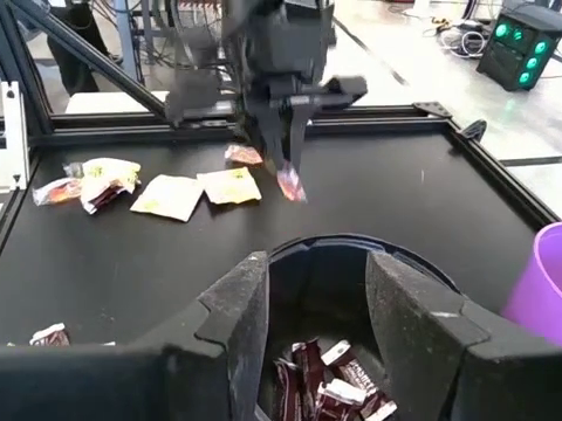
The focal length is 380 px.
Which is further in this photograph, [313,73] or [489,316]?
[313,73]

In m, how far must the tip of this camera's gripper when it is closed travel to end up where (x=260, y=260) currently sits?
0.019

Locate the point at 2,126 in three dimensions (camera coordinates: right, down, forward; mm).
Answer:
(-447, -135, 606)

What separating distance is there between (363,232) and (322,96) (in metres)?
0.216

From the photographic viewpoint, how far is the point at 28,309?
38.7cm

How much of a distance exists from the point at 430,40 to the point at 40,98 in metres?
4.193

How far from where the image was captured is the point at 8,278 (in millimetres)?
412

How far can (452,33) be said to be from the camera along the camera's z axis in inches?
151.33

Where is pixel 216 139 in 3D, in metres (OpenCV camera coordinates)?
(-0.111, -0.121, 0.649)

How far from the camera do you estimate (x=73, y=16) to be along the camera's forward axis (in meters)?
1.743

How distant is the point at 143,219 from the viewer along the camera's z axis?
1.627ft

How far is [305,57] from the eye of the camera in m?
0.306

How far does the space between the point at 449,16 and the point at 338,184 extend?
433.7 centimetres

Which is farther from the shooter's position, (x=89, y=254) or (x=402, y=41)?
(x=402, y=41)

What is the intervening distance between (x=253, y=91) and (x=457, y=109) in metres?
2.846

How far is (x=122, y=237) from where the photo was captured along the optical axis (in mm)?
470

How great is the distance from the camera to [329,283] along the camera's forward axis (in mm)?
340

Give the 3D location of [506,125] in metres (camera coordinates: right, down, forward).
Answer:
(1.577, -0.594, 2.642)

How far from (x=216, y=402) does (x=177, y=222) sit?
46.2 cm

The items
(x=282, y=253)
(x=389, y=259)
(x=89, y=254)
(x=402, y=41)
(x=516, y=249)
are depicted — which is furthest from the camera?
(x=402, y=41)

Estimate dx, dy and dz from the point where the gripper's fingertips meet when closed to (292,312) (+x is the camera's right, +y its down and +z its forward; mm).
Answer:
(0, 76, 240)

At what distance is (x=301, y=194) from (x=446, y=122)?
1.680 feet

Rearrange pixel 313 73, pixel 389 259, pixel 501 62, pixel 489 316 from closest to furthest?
pixel 489 316
pixel 389 259
pixel 313 73
pixel 501 62

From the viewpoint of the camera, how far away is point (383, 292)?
3.60 inches

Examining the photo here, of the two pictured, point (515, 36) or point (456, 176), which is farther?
point (515, 36)

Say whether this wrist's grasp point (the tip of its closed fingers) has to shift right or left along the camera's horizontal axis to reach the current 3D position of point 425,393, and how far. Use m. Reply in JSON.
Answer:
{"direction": "right", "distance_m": 0.017}

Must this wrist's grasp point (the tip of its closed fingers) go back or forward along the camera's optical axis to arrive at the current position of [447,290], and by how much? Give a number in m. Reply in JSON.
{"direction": "back", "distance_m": 0.030}
